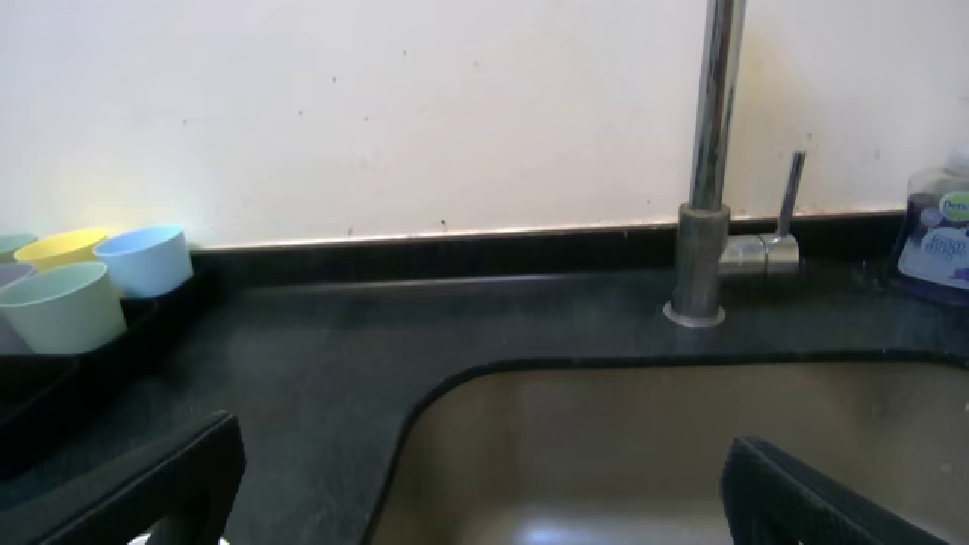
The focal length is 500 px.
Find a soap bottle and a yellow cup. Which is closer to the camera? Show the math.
Soap bottle: pixel (930, 256), depth ≈ 39.2 cm
Yellow cup: pixel (65, 249), depth ≈ 49.6 cm
Depths: 39.2 < 49.6
Closer: soap bottle
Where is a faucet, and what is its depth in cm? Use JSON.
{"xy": [715, 255], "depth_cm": 37.2}
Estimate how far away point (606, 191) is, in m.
0.468
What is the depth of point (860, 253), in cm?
46.1
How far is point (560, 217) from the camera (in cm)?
48.3
